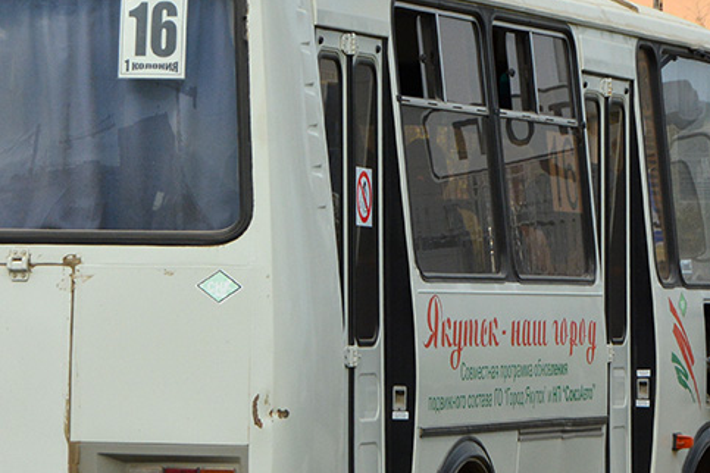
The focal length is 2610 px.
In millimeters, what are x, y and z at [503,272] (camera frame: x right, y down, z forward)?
(547, 133, 9700)

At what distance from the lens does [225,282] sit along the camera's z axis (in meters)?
7.86

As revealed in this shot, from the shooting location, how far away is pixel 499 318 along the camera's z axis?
377 inches

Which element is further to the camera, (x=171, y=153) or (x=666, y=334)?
(x=666, y=334)

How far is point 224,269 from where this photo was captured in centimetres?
788

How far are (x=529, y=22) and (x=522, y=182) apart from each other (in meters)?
0.68

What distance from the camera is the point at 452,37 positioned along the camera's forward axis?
9492mm

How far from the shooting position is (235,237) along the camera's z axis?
25.9ft

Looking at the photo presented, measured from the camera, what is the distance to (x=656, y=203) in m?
11.5

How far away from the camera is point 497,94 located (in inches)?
387

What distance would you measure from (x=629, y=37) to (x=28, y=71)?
3964 millimetres

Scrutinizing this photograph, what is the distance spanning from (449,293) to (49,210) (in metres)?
1.72

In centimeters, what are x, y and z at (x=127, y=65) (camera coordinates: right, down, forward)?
(-71, -54, 813)

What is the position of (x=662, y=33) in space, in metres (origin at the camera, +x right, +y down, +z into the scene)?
(1.38, -0.92, 11.87)

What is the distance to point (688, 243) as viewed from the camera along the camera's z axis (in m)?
11.9

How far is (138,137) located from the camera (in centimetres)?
807

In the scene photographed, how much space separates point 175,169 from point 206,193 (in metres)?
0.13

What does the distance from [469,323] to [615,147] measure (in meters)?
1.97

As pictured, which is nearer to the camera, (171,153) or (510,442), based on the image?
(171,153)

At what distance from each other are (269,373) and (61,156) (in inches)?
38.4

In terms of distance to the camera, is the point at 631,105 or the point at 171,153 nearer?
the point at 171,153
